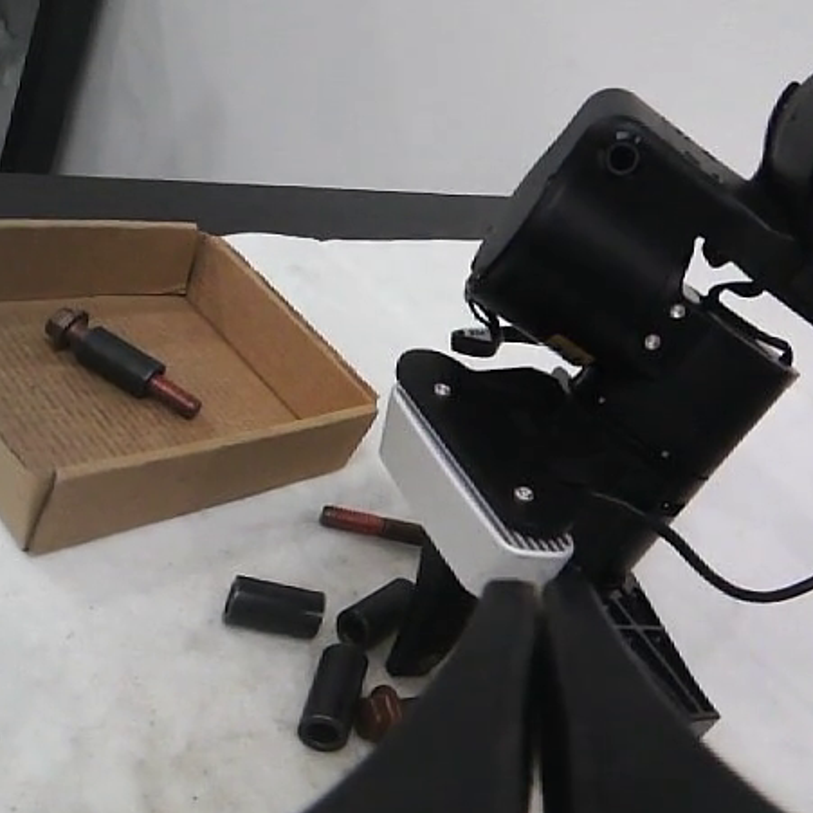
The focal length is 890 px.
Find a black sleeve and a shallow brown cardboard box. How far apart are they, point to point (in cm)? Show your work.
Black sleeve: at (116, 361), depth ≈ 39.8 cm
Shallow brown cardboard box: at (215, 442), depth ≈ 34.7 cm
Gap in the image plane ≈ 7.0 cm
Depth gap = 39.8 − 34.7 = 5.1 cm
Total distance = √(gap in the image plane² + depth gap²) = √(7.0² + 5.1²) = 8.7 cm
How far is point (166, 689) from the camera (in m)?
0.30
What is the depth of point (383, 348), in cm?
54.6
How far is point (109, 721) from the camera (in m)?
0.28
